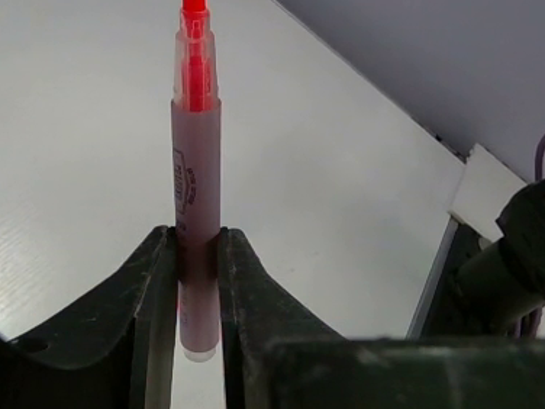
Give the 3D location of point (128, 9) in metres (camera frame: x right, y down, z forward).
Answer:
(-0.141, -0.190, 0.534)

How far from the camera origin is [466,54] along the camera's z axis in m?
0.72

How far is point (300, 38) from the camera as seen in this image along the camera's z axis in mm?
694

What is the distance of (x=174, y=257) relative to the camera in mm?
129

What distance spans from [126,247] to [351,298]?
0.610 feet

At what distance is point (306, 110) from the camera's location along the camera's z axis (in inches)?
23.45

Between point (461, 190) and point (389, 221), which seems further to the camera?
point (461, 190)

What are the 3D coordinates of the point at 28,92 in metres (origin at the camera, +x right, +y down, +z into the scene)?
(-0.180, -0.083, 0.399)

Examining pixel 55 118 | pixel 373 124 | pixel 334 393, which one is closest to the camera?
pixel 334 393

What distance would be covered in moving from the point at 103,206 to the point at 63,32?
0.18m

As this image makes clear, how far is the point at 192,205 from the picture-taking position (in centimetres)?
12.8

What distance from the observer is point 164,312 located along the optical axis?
108mm

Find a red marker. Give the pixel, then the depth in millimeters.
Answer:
[194, 147], 121 millimeters

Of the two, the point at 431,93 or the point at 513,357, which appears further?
the point at 431,93

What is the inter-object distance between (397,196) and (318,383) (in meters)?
0.57

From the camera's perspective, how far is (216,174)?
5.01 inches

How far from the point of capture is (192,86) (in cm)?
11.4

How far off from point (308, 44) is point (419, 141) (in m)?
0.18
